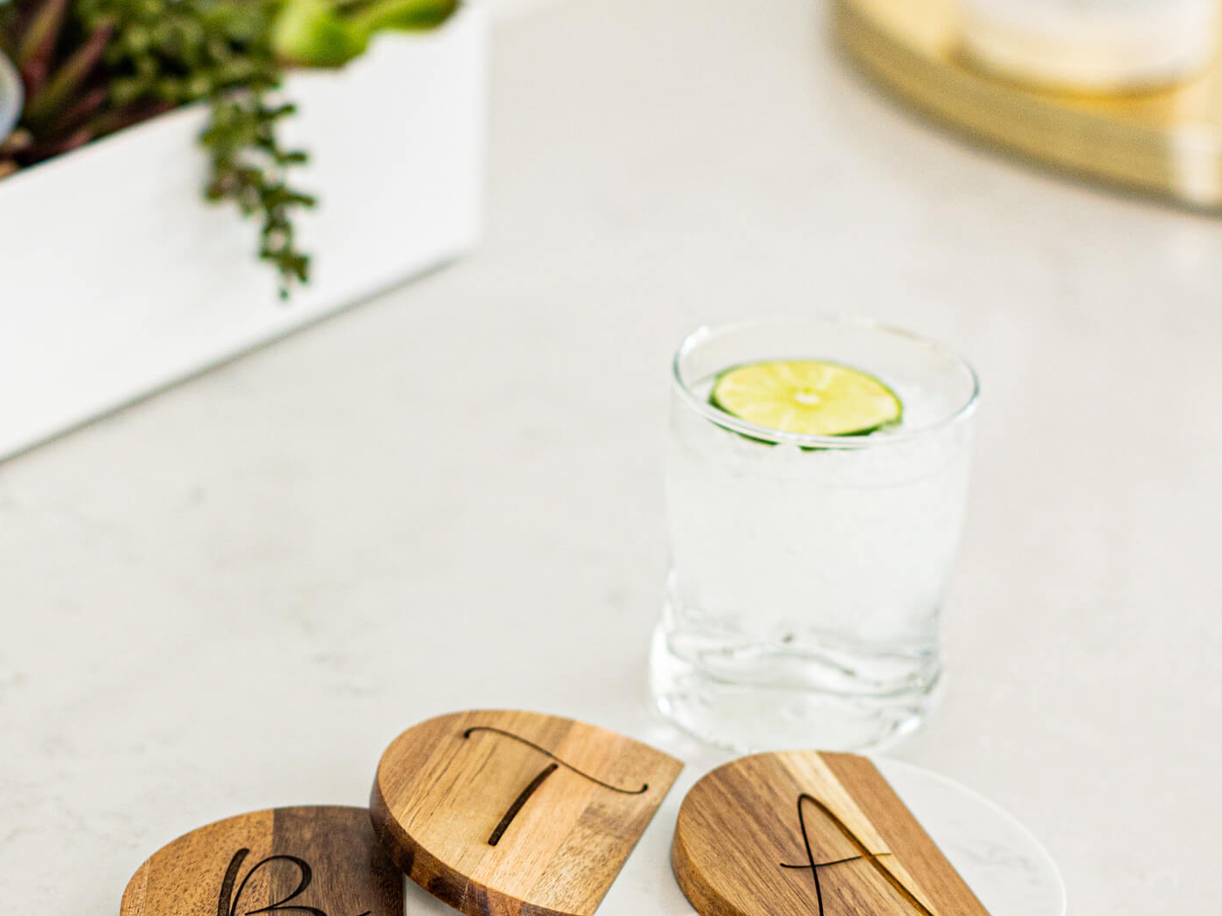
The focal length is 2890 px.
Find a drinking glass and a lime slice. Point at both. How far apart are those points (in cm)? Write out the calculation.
Drinking glass: pixel (809, 546), depth: about 74.4 cm
Lime slice: pixel (806, 396), depth: about 74.5 cm
Gap in the image plane: about 3.9 cm
Depth gap = 74.5 - 74.4 = 0.1 cm
Distance = sqrt(gap in the image plane^2 + depth gap^2) = sqrt(3.9^2 + 0.1^2) = 3.9 cm
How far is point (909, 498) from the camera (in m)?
0.741
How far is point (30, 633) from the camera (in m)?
0.821
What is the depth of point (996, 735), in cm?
78.4
